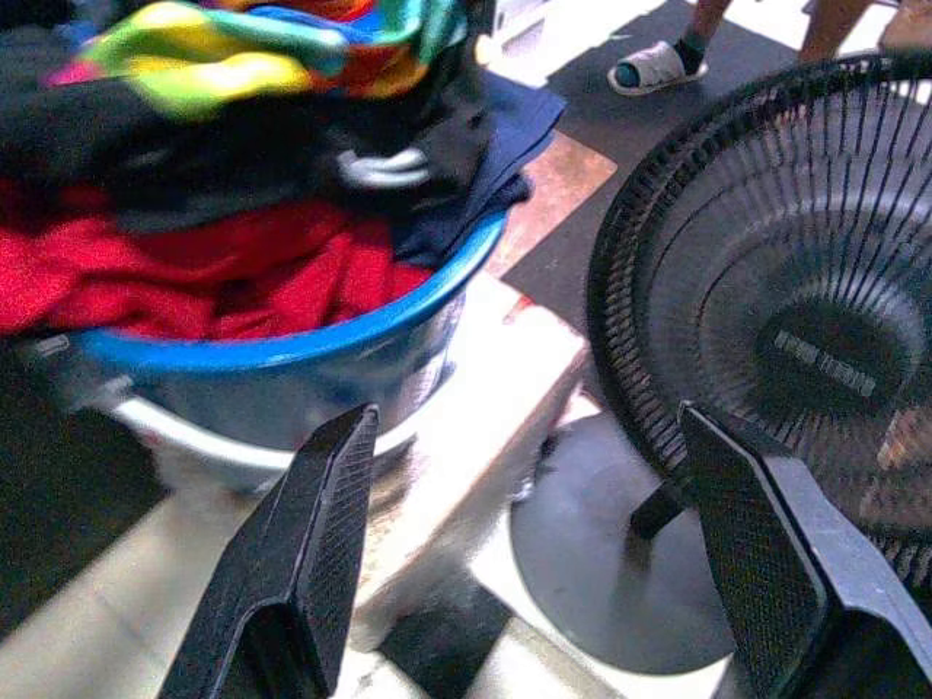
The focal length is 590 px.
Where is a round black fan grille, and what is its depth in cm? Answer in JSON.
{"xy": [762, 270], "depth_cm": 34.1}
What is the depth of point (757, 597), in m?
0.082
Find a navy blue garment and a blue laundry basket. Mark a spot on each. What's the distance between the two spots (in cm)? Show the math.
Navy blue garment: at (425, 239), depth ≈ 31.0 cm
Blue laundry basket: at (201, 377), depth ≈ 24.3 cm
Gap across the image ≈ 11.2 cm
Depth gap = 31.0 - 24.3 = 6.7 cm
Distance = √(gap across the image² + depth gap²) = √(11.2² + 6.7²) = 13.1 cm
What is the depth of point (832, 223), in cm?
31.1
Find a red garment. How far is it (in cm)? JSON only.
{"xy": [289, 268], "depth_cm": 30.0}
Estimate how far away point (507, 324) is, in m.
0.612
